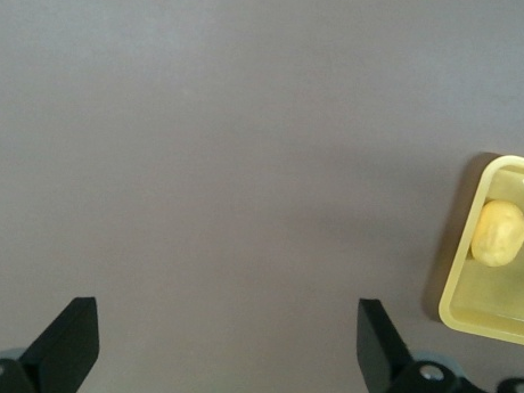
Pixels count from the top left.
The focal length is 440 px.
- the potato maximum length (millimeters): 91
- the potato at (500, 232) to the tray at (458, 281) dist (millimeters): 102
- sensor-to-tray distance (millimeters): 642
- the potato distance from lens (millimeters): 588
